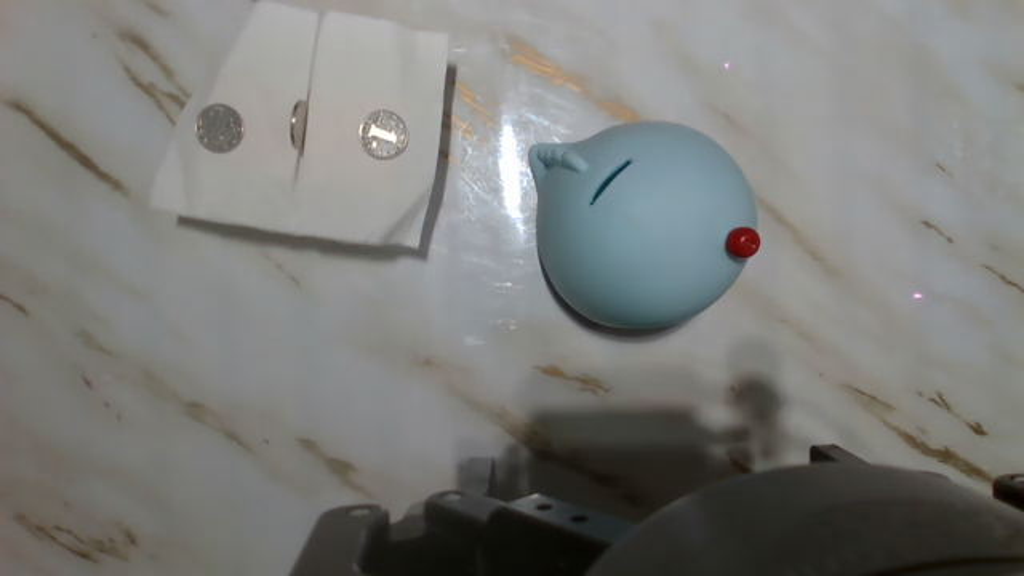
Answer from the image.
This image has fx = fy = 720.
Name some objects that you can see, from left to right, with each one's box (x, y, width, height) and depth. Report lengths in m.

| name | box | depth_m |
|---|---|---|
| silver coin | [195, 104, 50, 50] | 0.375 |
| silver coin | [290, 101, 19, 53] | 0.369 |
| silver coin | [358, 110, 52, 50] | 0.376 |
| blue piggy bank | [530, 123, 230, 207] | 0.317 |

